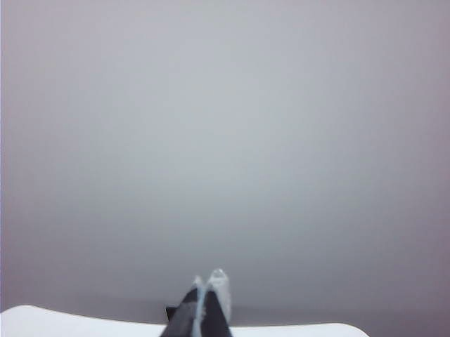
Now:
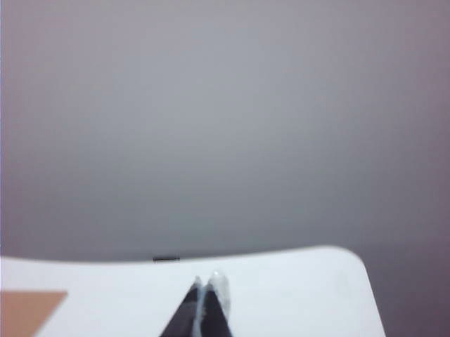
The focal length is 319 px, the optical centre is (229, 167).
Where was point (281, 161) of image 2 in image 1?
[297, 221]
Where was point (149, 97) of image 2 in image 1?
[176, 155]
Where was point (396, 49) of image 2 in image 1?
[408, 129]
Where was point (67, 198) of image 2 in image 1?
[91, 241]
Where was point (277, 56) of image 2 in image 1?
[297, 128]
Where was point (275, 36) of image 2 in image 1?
[296, 110]
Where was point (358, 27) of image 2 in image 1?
[373, 108]
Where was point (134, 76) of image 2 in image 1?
[165, 136]
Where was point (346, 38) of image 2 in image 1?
[362, 116]
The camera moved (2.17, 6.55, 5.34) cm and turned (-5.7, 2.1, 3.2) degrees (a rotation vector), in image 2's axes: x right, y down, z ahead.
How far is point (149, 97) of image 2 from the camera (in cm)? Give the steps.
Match in image 1: (176, 155)
Lens distortion: small
Corrected for the turn = (176, 155) rotated by (5.7, -2.1, -3.2) degrees = (162, 126)
Disparity in y = 126 - 97 = 29 px
Pixels from centre = 126 - 167 = -41 px
Depth = (focal length · move down - pixels from centre · move ahead) / disparity = (319 · 6.55 - (-41) · 5.34) / 29 = (2089.45 - (-218.94)) / 29 = 2308.39 / 29 = 79.6 cm
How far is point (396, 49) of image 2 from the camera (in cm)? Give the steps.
Match in image 1: (408, 129)
Lens distortion: small
Corrected for the turn = (408, 129) rotated by (5.7, -2.1, -3.2) degrees = (393, 88)
Disparity in y = 88 - 49 = 39 px
Pixels from centre = 88 - 167 = -79 px
Depth = (focal length · move down - pixels from centre · move ahead) / disparity = (319 · 6.55 - (-79) · 5.34) / 39 = (2089.45 - (-421.86)) / 39 = 2511.31 / 39 = 64.4 cm
